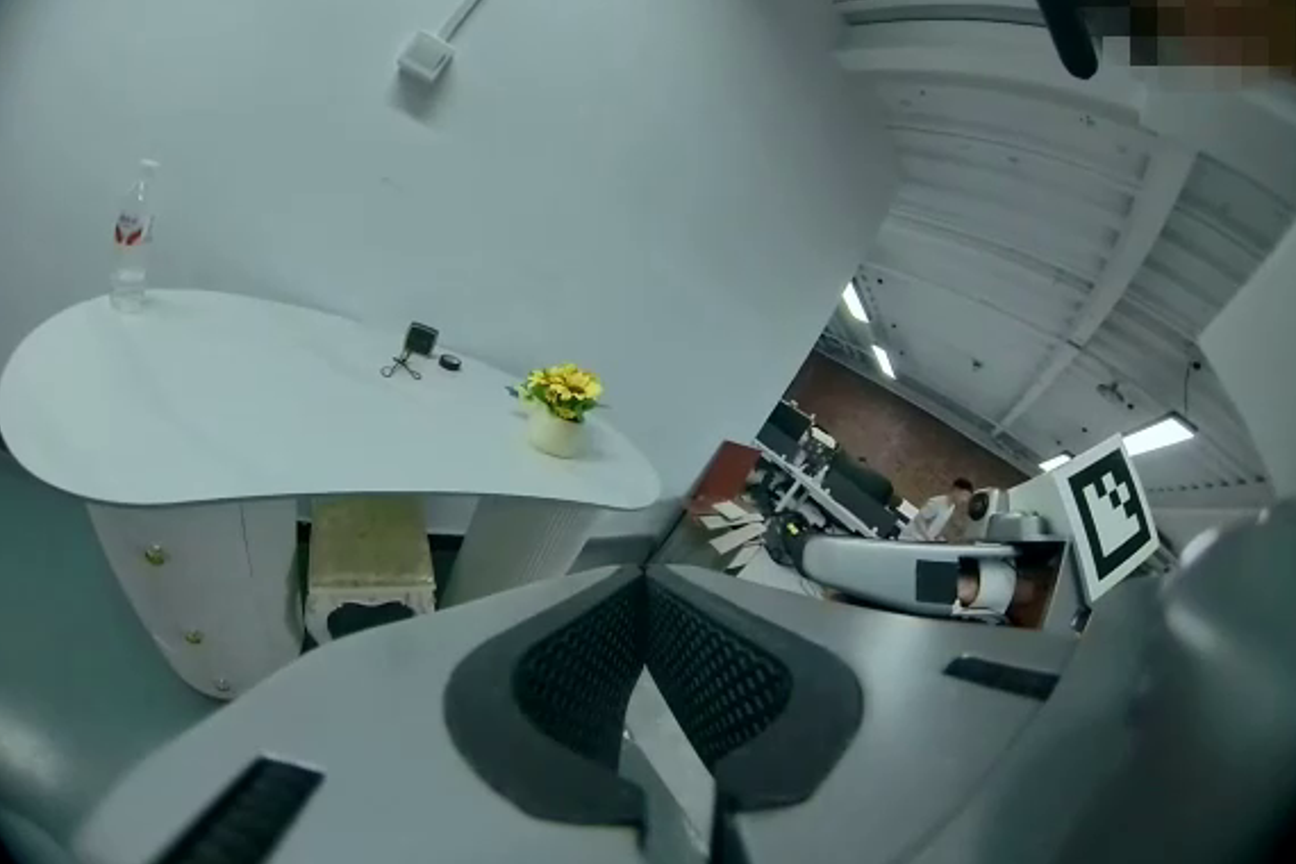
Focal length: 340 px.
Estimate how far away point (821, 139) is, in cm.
109.2
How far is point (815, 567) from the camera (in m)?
0.14
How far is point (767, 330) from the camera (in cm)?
147.2
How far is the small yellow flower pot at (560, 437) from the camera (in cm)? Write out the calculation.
Real span ≈ 11.4 cm
Opposite edges: (529, 422), (583, 447)
Span in the image = √((583 − 529)² + (447 − 422)²) = 60 px
Depth = focal length × real span ÷ span in the image = 340 × 11.4 ÷ 60 = 64.6 cm
